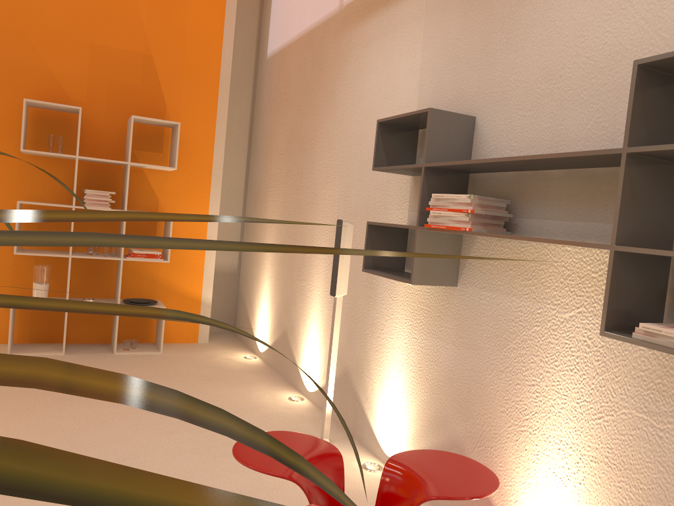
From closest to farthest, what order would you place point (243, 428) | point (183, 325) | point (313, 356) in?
point (243, 428), point (313, 356), point (183, 325)

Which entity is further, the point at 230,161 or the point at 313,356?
the point at 230,161

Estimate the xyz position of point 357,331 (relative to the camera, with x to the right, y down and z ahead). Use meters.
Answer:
(0.12, 0.48, 3.61)

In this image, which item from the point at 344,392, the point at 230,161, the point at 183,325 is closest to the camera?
the point at 344,392

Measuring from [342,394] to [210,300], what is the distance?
2.31 metres

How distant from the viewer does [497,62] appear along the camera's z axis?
2565 mm

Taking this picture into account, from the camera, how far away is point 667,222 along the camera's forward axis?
1.75 m

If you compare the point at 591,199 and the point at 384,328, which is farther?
the point at 384,328

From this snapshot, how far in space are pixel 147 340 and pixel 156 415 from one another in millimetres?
1912

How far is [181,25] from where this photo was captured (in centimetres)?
528

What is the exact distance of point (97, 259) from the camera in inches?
203

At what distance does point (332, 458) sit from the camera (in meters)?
2.16

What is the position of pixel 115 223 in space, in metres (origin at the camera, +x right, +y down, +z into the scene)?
(-1.97, -0.26, 5.19)

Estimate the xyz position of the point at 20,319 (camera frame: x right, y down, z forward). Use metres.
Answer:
(-2.69, 0.57, 4.95)

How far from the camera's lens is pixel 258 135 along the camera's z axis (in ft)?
18.9

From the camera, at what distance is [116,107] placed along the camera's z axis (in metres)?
5.11

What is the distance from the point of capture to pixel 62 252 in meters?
4.93

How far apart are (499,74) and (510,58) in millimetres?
85

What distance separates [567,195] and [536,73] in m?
0.54

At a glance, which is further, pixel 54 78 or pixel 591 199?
pixel 54 78

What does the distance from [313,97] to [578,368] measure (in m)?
3.09

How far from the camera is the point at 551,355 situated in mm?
2184

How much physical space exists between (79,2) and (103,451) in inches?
149
